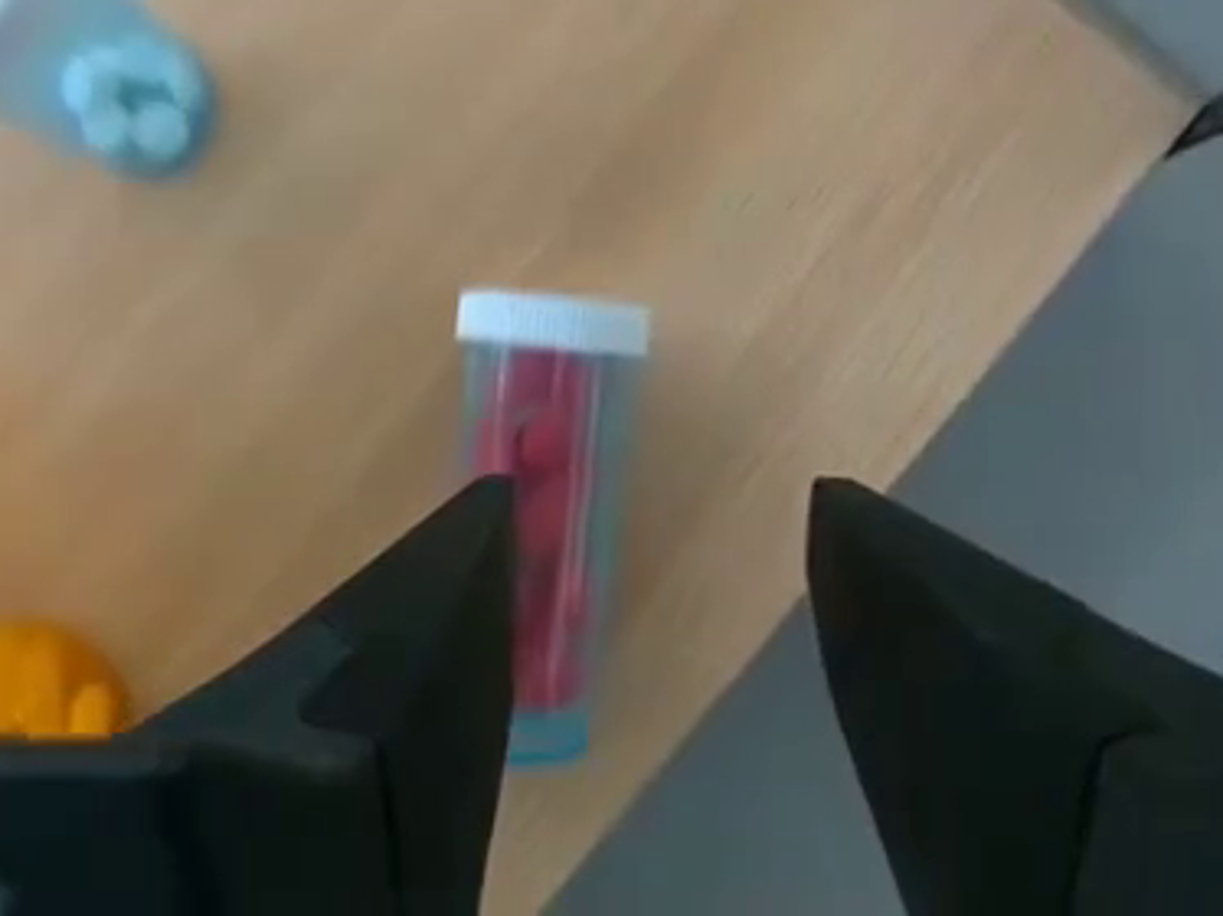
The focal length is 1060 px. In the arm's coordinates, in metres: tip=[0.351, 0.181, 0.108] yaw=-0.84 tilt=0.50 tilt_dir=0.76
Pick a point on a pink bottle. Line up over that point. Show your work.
Pink bottle: at (547, 511)
Going straight down, the gripper lands at: (646, 516)
Offset right in the image: about -0.014 m
Offset up in the image: about 0.001 m
Image right, in the arm's axes = (cos(yaw), sin(yaw)) = (cos(-0.84), sin(-0.84)) = (0.667, -0.745)
Image up, in the arm's axes = (-sin(yaw), cos(yaw)) = (0.745, 0.667)
Move = offset right * image right + offset up * image up = -0.014 * (0.667, -0.745) + 0.001 * (0.745, 0.667) = (-0.009, 0.011) m
Target = tip + move = (0.351, 0.181) + (-0.009, 0.011) = (0.342, 0.192) m
Length of the move = sqrt((-0.009)^2 + 0.011^2) = 0.014 m
Lined up already (within 0.02 m)? 0.014 < 0.02, so yes
